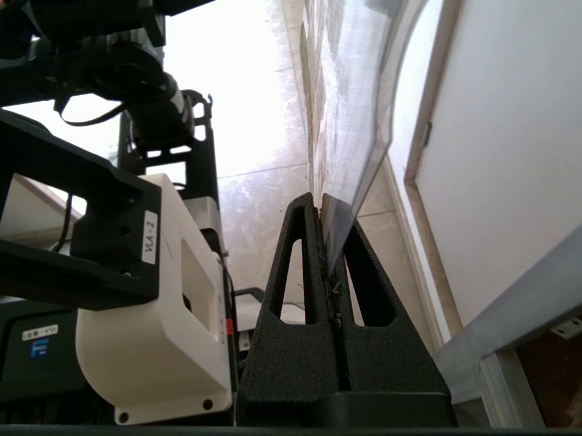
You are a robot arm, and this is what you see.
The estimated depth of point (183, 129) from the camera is 59 cm.
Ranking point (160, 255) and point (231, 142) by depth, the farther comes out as point (231, 142).
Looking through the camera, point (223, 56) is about 188 cm away.
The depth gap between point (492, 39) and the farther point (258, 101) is 105 cm.
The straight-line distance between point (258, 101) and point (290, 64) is 24 cm.
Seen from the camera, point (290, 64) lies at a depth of 178 cm.
